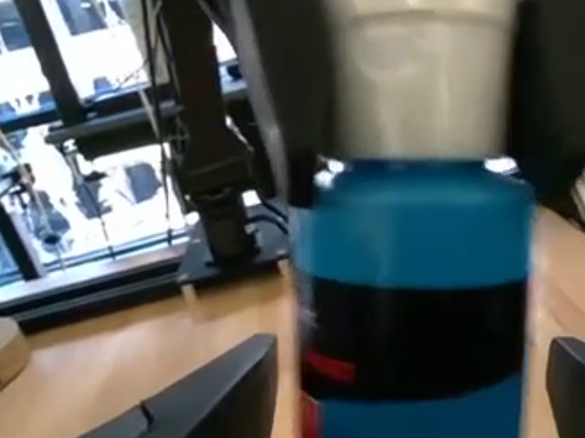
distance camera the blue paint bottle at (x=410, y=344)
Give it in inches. Around 2.8 in.
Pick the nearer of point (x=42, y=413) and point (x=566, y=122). Point (x=566, y=122).
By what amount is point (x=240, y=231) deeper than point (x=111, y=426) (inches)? Around 22.9 in.
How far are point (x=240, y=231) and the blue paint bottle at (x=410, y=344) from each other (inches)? Around 23.1 in.
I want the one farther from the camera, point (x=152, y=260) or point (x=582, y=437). Point (x=152, y=260).
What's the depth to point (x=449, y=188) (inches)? Around 2.7 in.
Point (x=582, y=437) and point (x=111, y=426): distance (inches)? Around 2.7 in.
